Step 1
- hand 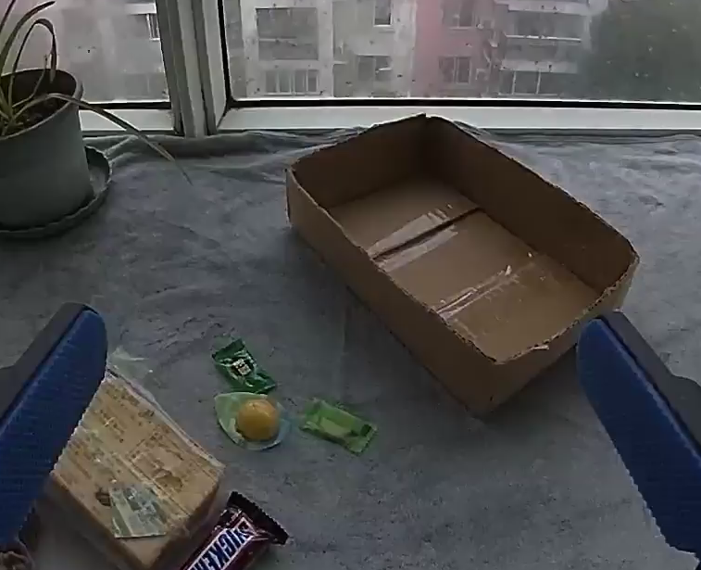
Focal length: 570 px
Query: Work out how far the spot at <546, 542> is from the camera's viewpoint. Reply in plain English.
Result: Along the camera's viewing axis, the spot at <546, 542> is 30.6 cm out.
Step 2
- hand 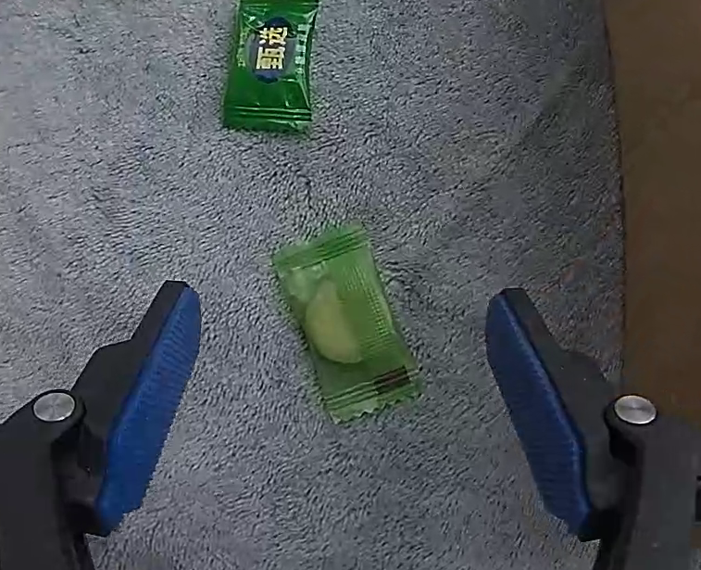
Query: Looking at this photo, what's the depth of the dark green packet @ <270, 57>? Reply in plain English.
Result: The image puts the dark green packet @ <270, 57> at a depth of 14.9 cm.
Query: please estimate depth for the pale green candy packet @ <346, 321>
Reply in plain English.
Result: Seen from the camera, the pale green candy packet @ <346, 321> lies at a depth of 14.1 cm.
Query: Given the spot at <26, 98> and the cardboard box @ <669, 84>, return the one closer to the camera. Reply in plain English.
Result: Depth-wise, of the spot at <26, 98> and the cardboard box @ <669, 84>, the nearer is the cardboard box @ <669, 84>.
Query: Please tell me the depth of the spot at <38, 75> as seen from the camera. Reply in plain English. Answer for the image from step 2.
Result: Along the camera's viewing axis, the spot at <38, 75> is 15.0 cm out.
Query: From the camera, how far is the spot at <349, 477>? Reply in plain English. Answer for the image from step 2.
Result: Looking through the camera, the spot at <349, 477> is about 13.8 cm away.
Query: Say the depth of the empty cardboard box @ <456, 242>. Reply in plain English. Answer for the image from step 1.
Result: The distance from the camera to the empty cardboard box @ <456, 242> is 48.9 cm.
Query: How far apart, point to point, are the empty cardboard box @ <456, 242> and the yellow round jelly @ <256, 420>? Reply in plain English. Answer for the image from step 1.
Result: The distance separating the empty cardboard box @ <456, 242> and the yellow round jelly @ <256, 420> is roughly 23.5 cm.
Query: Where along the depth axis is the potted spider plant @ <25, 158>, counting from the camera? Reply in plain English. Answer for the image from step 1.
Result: From where the picture was taken, the potted spider plant @ <25, 158> is about 42.4 cm away.
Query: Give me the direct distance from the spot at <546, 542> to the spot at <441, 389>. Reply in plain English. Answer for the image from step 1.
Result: As the crow flies, the spot at <546, 542> to the spot at <441, 389> is 13.1 cm.
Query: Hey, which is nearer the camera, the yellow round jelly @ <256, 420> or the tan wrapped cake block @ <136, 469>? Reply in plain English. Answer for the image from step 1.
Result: Between the yellow round jelly @ <256, 420> and the tan wrapped cake block @ <136, 469>, the lens is nearest to the tan wrapped cake block.
